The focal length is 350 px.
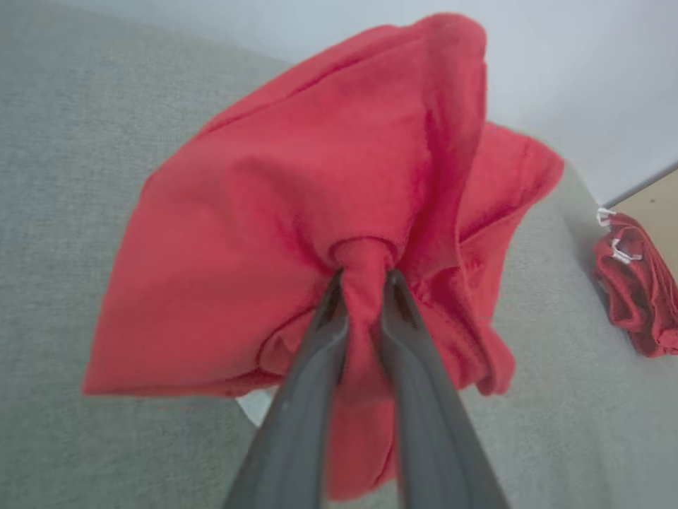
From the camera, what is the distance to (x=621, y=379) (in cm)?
29.3

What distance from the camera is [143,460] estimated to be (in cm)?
12.8

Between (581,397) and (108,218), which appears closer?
(108,218)

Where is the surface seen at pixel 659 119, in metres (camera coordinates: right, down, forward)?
(0.768, -0.325, 0.750)

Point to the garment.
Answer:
(304,213)

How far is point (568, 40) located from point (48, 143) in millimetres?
675

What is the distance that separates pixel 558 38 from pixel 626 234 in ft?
1.216

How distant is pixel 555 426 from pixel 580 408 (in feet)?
0.134

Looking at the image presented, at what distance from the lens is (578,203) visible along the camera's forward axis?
1.435ft

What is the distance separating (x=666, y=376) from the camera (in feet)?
1.119

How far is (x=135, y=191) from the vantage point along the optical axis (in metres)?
0.176

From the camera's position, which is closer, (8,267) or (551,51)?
(8,267)

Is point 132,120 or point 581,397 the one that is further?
point 581,397

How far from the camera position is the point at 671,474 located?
0.919 ft

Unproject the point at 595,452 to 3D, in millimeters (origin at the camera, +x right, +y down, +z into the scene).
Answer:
(200, 155, 239)

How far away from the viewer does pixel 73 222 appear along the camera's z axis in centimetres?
15.6

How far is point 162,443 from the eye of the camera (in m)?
0.132

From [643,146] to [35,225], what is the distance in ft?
3.944
